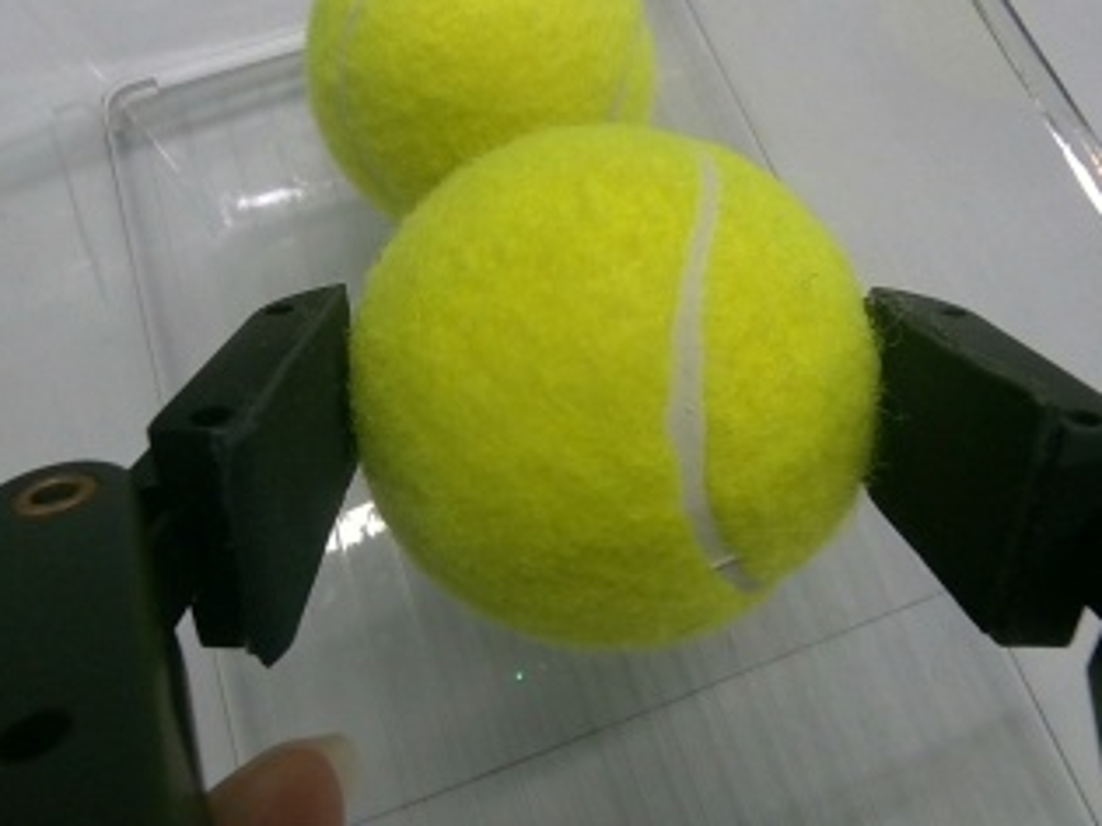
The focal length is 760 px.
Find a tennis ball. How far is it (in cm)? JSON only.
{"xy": [613, 362], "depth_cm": 8.4}
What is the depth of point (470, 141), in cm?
12.9
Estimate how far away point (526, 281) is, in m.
0.09
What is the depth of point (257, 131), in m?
0.19
